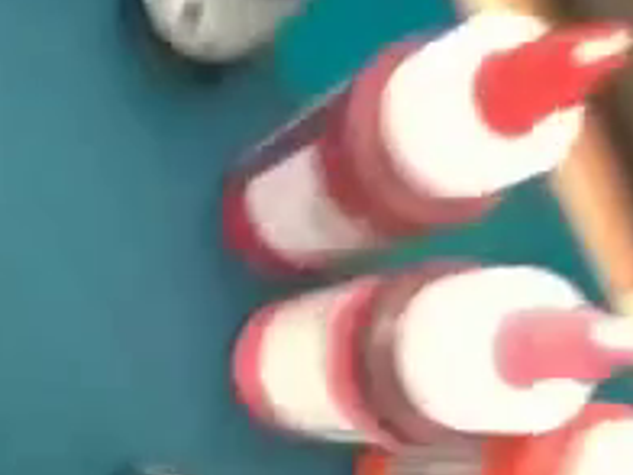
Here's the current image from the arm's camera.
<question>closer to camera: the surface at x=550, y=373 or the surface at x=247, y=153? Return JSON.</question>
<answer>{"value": "surface at x=550, y=373"}</answer>
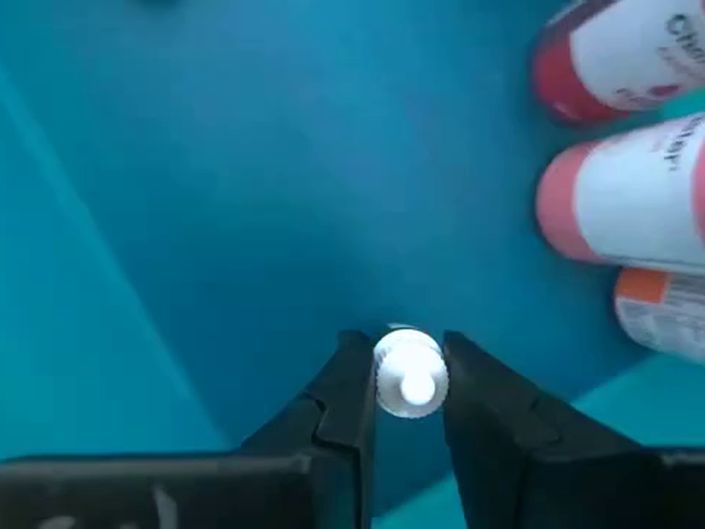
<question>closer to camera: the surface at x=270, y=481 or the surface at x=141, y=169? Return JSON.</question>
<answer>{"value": "surface at x=270, y=481"}</answer>
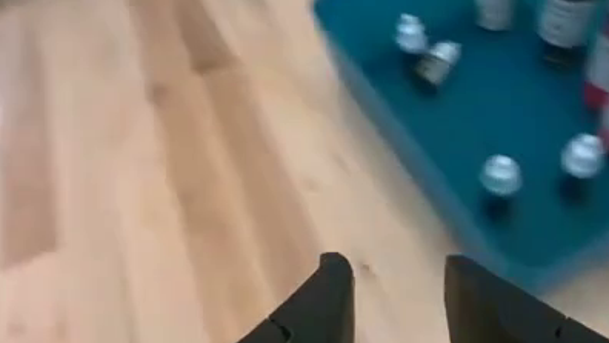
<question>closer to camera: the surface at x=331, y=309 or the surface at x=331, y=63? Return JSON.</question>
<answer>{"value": "surface at x=331, y=309"}</answer>
